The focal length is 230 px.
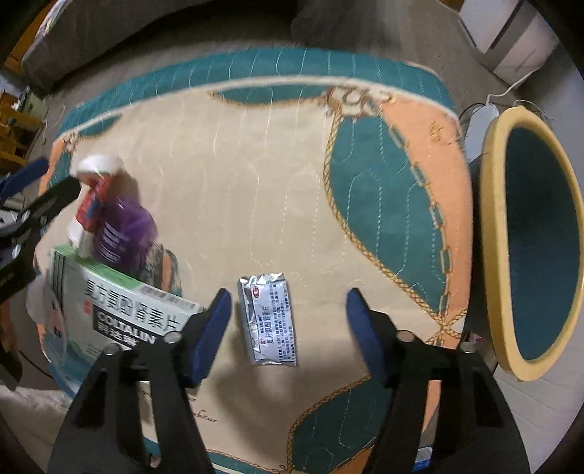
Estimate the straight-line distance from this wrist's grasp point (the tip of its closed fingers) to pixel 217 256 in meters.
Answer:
0.05

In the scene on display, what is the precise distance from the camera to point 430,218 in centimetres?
11.9

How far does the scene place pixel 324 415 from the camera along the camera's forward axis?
11.3 centimetres

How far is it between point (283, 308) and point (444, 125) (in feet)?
0.57

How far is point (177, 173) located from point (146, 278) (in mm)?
82

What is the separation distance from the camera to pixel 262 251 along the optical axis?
0.13m

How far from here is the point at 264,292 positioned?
0.409 feet

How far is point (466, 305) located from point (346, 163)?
0.416 feet

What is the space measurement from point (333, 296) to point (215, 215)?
0.291 feet

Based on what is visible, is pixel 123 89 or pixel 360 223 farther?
pixel 123 89

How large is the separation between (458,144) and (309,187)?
4.84 inches

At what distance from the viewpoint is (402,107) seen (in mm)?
125

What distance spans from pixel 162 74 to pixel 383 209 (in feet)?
0.75

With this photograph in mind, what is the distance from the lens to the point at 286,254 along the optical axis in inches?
5.15

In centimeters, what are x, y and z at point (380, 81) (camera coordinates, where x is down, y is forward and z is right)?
(-11.6, 12.6, 6.7)

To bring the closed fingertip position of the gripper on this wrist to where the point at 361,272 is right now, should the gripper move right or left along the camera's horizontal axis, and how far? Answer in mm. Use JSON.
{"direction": "right", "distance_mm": 40}

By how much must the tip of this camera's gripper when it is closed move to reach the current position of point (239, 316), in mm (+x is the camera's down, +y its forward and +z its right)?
(12, 2, -32)

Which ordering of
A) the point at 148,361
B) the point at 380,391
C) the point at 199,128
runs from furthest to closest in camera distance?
the point at 199,128 > the point at 380,391 > the point at 148,361

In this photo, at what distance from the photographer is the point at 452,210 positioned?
0.386ft

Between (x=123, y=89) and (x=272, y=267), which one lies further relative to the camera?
(x=123, y=89)

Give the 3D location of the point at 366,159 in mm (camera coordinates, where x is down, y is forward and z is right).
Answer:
(-49, 127, 48)

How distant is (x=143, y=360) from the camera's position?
6.1cm

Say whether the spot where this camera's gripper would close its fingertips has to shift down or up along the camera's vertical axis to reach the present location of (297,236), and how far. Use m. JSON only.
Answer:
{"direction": "up", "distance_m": 0.038}

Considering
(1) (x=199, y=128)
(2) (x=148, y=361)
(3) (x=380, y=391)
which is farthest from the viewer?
(1) (x=199, y=128)

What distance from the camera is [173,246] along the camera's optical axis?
0.14 metres

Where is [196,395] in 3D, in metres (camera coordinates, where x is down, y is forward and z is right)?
(0.119, 0.129, -0.070)

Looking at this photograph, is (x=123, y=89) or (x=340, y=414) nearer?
(x=340, y=414)
